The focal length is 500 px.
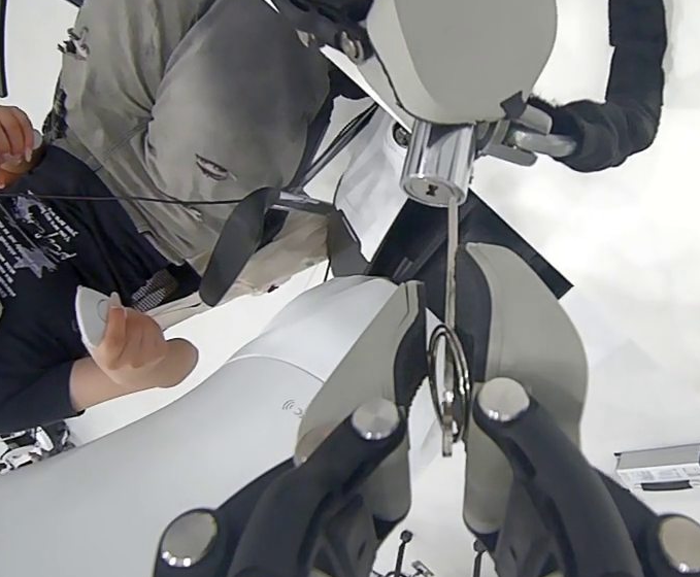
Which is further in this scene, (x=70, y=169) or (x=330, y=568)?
(x=70, y=169)

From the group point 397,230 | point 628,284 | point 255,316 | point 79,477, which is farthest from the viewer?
point 255,316

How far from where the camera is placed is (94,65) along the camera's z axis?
2.643ft

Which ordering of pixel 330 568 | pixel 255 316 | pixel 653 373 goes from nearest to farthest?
pixel 330 568 < pixel 653 373 < pixel 255 316

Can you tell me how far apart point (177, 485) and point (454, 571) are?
85.96 inches

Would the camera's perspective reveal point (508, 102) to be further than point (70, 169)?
No

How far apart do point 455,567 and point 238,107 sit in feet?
6.995

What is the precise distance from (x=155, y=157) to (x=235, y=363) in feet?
1.573

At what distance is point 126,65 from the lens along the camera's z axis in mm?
790

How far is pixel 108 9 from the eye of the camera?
2.457ft

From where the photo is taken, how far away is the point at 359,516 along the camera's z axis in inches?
3.16

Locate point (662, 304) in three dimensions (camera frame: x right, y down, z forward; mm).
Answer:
(262, 15, 374)

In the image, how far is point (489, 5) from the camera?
11.2cm

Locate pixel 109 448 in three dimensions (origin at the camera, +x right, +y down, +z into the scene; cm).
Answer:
(-16.7, 11.3, 37.7)

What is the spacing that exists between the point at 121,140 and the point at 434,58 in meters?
0.848

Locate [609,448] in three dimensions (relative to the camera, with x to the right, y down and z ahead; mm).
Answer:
(760, 490, 1338)

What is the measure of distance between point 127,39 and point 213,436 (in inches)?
24.94

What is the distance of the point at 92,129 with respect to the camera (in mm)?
849

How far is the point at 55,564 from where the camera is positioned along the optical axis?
28.4 centimetres

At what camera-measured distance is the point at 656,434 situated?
1.197 meters

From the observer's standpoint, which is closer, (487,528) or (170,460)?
(487,528)

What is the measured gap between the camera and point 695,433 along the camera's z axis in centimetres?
111.7

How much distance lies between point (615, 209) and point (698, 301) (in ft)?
0.339
